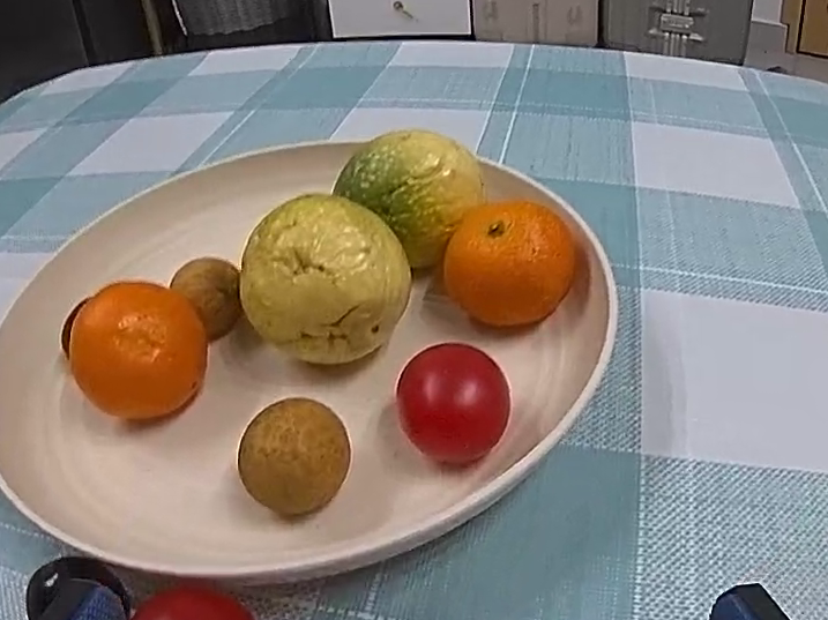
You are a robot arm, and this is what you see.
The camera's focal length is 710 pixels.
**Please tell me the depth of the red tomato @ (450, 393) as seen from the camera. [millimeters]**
170 mm

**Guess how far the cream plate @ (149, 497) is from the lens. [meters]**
0.185 m

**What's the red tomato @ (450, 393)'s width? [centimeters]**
2.8 cm

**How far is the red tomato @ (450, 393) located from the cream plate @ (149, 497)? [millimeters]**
88 mm

